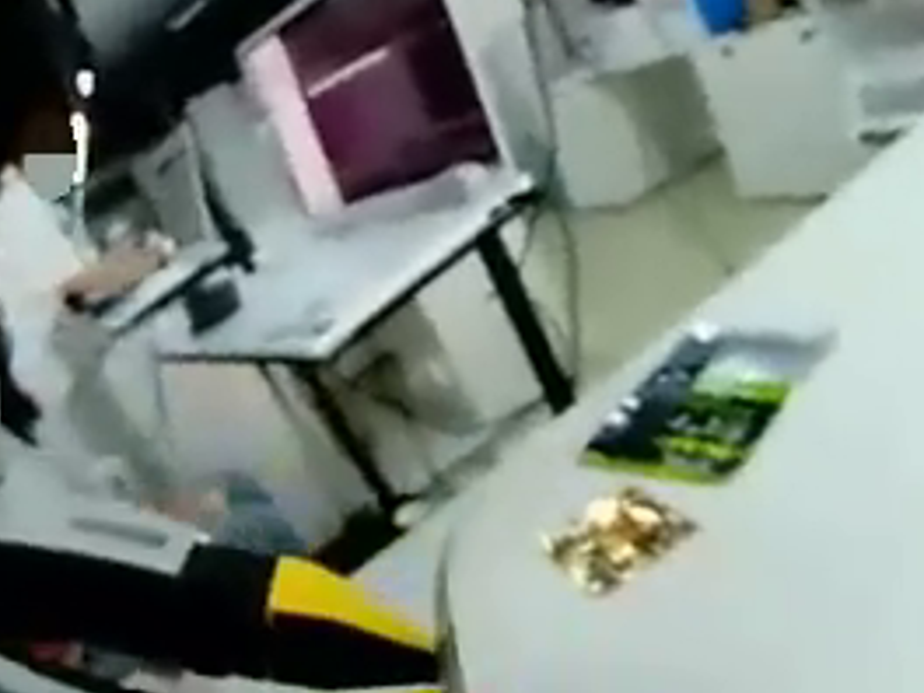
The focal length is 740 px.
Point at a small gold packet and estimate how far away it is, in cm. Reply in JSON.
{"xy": [621, 530], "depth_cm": 38.0}
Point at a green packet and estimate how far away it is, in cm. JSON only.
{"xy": [712, 404], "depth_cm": 44.3}
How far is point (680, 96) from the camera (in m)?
3.476
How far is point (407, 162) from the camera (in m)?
0.693
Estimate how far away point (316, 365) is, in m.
0.503
